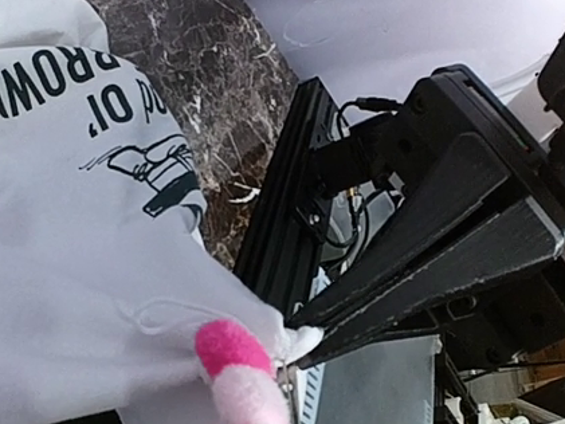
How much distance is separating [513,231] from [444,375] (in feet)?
2.66

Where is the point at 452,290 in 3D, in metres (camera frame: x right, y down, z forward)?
(0.044, 0.020, 0.112)

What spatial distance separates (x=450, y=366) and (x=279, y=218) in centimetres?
55.9

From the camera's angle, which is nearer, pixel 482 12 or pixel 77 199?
pixel 77 199

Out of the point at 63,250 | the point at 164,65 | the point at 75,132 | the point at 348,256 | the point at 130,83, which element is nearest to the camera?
the point at 63,250

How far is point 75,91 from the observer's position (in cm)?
24.3

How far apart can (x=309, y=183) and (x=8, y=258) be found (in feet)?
1.34

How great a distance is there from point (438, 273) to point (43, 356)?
5.32 inches

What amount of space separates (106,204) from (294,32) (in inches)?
21.53

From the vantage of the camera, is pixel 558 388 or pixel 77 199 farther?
pixel 558 388

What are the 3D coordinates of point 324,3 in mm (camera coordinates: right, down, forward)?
(65, -310, 638)

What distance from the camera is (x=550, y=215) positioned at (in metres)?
0.12

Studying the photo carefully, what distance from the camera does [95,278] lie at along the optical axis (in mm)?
184

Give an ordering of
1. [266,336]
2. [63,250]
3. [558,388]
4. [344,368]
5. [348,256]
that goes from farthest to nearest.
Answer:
[558,388] > [348,256] > [344,368] > [63,250] > [266,336]

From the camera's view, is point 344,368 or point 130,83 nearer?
point 130,83

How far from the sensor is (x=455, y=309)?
0.15m

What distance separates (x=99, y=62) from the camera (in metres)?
0.25

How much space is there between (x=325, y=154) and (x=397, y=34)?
0.26 metres

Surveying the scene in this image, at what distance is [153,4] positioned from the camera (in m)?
0.41

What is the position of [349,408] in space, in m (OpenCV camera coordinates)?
(0.079, 0.223, 0.489)

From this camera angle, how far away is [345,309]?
11.2cm

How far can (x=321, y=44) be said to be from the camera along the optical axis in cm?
68.9

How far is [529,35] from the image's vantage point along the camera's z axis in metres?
0.62
